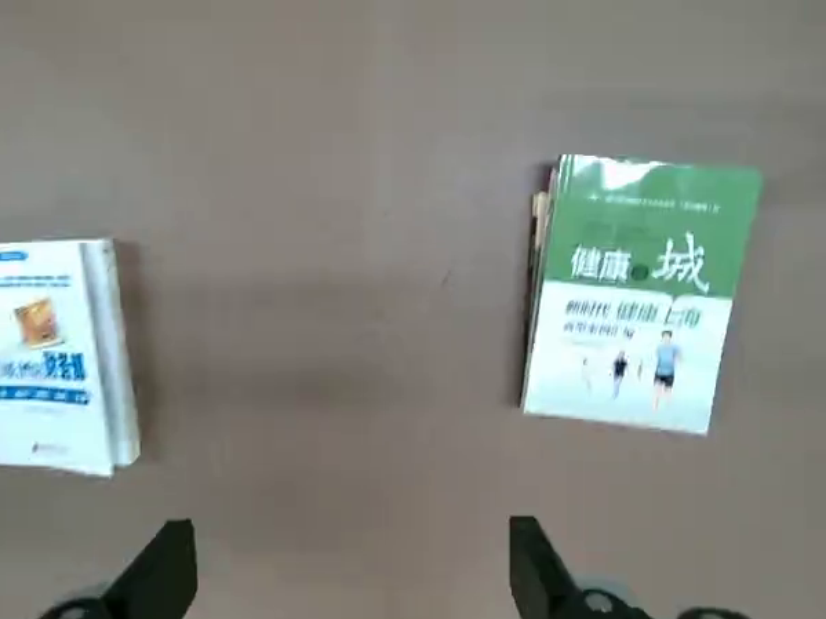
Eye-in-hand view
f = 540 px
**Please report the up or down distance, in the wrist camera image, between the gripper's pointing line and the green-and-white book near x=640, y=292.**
Up by 5.3 cm

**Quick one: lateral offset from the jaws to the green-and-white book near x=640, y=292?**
Right by 23.7 cm

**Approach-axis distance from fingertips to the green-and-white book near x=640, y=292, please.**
33.5 cm

